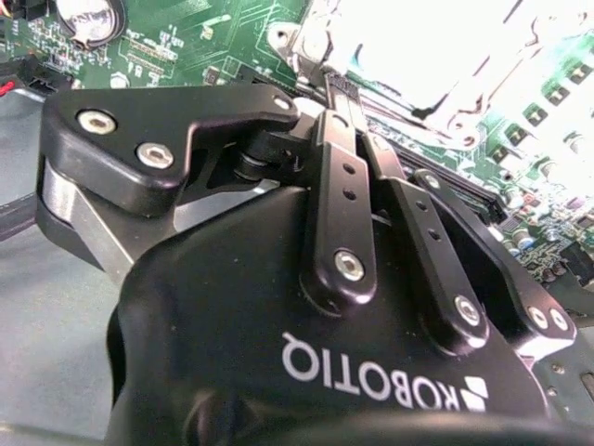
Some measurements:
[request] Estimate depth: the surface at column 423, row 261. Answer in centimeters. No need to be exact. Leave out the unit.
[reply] 8
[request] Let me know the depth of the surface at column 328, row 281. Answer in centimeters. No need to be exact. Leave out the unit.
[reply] 7
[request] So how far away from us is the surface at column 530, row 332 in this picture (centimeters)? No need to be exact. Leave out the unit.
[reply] 9
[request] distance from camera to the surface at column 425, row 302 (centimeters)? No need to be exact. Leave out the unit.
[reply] 8
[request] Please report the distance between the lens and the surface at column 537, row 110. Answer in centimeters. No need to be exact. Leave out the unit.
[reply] 14
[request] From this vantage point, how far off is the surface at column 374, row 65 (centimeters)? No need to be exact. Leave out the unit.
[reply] 13
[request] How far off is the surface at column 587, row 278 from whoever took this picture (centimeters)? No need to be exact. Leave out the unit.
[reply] 19
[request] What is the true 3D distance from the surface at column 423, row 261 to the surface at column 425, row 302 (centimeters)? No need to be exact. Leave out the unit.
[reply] 1
